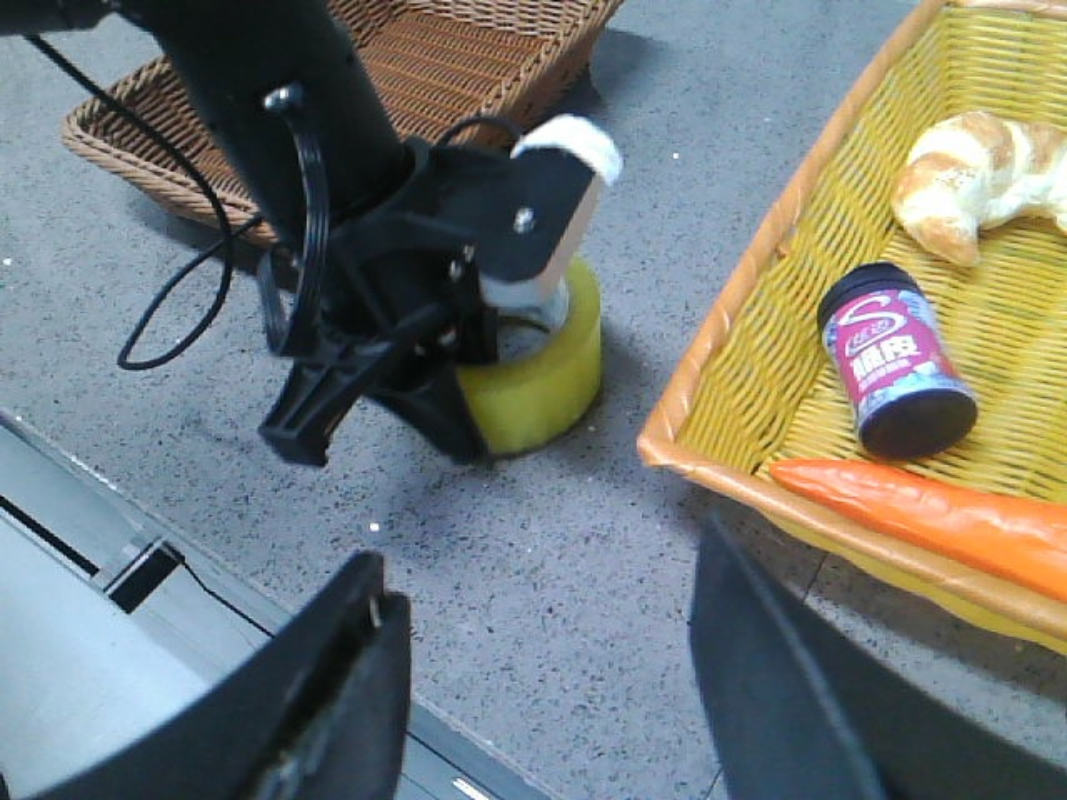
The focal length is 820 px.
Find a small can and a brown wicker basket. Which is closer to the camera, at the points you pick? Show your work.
Small can: pixel (912, 404), depth ≈ 33.3 cm
Brown wicker basket: pixel (445, 62), depth ≈ 63.0 cm
Depths: 33.3 < 63.0
Answer: small can
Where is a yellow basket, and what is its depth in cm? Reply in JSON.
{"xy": [754, 399], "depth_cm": 36.1}
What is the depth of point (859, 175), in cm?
44.0
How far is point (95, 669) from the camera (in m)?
1.258
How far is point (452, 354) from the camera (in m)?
0.336
